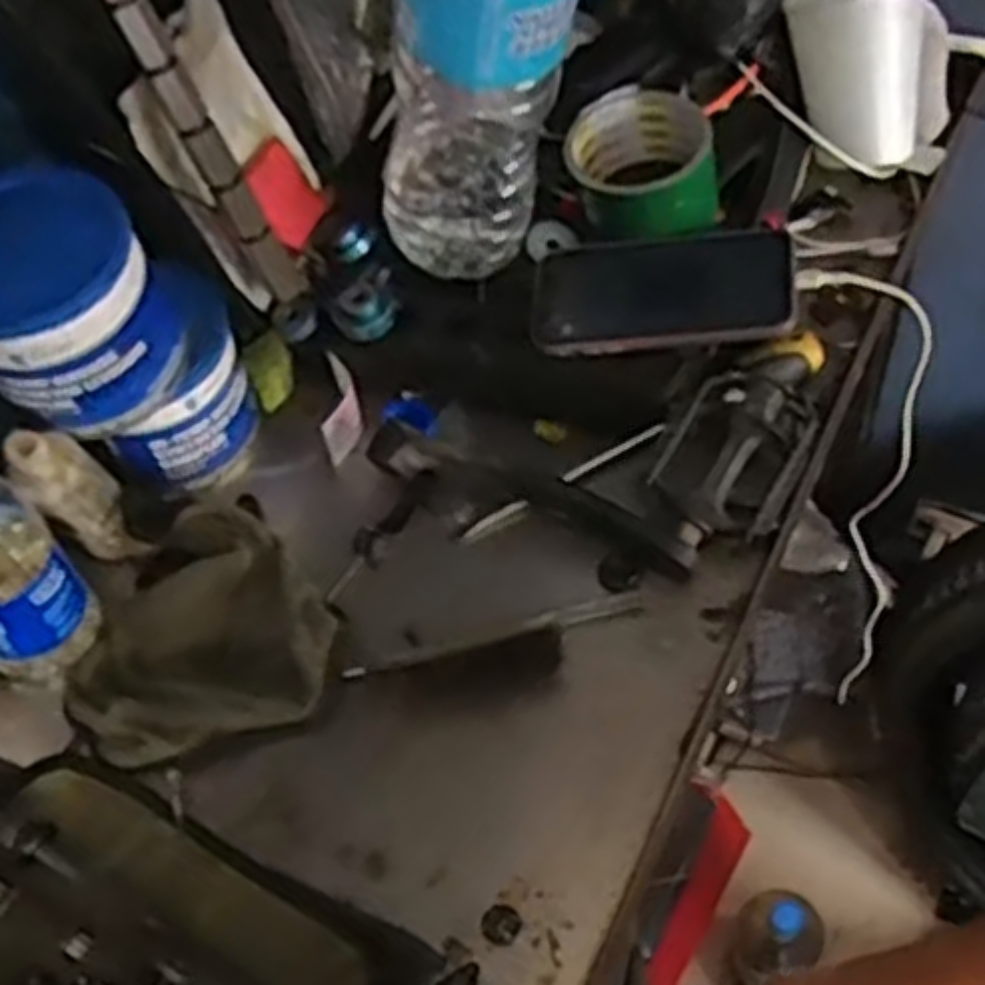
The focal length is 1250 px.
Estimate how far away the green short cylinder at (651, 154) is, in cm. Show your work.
Edge pixels: (564, 162), (717, 163)
Physical size ≈ 9.1 cm
Size in pixels = √((717 - 564)² + (163 - 162)²) = 153 px
Depth = focal length × physical size / size in pixels = 1250 × 9.1 / 153 = 74.3 cm
